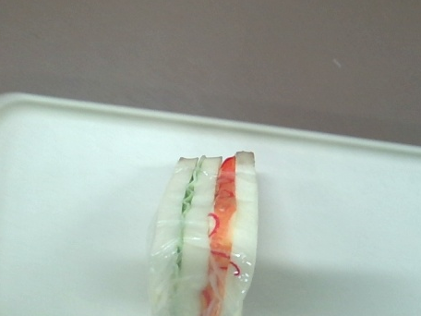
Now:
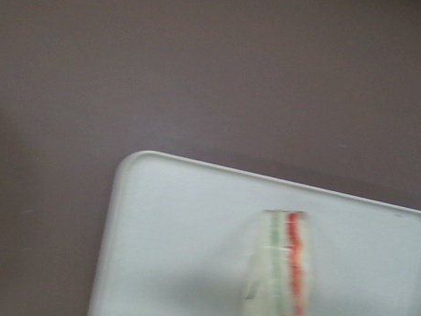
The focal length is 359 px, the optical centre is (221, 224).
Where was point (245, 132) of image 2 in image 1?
[172, 54]
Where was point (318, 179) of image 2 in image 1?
[299, 120]
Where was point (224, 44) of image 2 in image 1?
out of view
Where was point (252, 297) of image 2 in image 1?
hidden
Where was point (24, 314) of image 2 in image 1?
out of view
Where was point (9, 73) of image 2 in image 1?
out of view
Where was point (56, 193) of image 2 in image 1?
out of view
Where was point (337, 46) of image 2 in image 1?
out of view
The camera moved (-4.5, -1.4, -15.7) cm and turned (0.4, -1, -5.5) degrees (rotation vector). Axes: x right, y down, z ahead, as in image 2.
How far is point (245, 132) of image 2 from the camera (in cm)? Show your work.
In image 1: (172, 54)
Lens distortion: small
Corrected for the turn = (172, 54) rotated by (-0.4, 1, 5.5) degrees = (195, 54)
Parallax in y = 54 − 132 = -78 px
Pixels from centre = 54 − 224 = -170 px
Depth = (focal length × move down − pixels from centre × move ahead) ÷ parallax = (359 × (-1.4) − (-170) × (-15.7)) ÷ (-78) = (-502.6 − 2669) ÷ (-78) = -3171.6 ÷ (-78) = 40.7 cm
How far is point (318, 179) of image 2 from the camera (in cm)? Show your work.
In image 1: (299, 120)
Lens distortion: small
Corrected for the turn = (299, 120) rotated by (-0.4, 1, 5.5) degrees = (315, 131)
Parallax in y = 131 − 179 = -48 px
Pixels from centre = 131 − 224 = -93 px
Depth = (focal length × move down − pixels from centre × move ahead) ÷ parallax = (359 × (-1.4) − (-93) × (-15.7)) ÷ (-48) = (-502.6 − 1460.1) ÷ (-48) = -1962.7 ÷ (-48) = 40.9 cm
